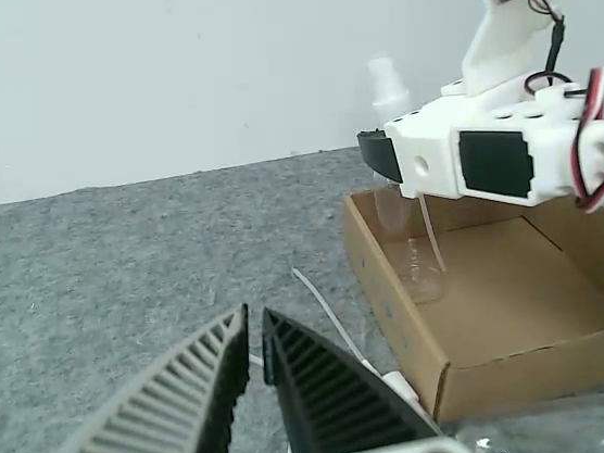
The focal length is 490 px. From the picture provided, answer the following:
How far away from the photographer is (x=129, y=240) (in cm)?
37.9

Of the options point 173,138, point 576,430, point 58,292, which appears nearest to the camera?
point 576,430

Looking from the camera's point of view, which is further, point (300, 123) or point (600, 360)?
point (300, 123)

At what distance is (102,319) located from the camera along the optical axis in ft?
1.042

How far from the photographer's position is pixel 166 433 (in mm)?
85

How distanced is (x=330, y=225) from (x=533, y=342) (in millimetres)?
163

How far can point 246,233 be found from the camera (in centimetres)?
37.6

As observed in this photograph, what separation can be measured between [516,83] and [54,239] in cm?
34.3

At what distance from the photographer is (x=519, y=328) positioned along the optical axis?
288 mm

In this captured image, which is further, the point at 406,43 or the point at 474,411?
the point at 406,43

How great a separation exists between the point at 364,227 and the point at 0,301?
0.835ft

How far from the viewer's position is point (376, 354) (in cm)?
28.8

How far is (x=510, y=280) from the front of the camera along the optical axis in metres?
0.324

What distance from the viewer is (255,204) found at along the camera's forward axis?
0.404m

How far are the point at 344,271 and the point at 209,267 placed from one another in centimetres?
9.7

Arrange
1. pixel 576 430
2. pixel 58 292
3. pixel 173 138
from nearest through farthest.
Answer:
1. pixel 576 430
2. pixel 58 292
3. pixel 173 138

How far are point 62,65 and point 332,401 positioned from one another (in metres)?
0.423

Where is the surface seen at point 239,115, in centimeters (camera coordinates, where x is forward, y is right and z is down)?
(47.0, -6.0, -10.6)

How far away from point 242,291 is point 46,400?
130 millimetres

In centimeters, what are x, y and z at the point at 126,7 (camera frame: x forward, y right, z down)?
(40.7, -14.3, -17.9)

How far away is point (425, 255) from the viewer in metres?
0.348

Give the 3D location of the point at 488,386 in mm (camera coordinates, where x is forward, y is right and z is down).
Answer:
(229, 87, 75)

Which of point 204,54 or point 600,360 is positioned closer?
point 600,360
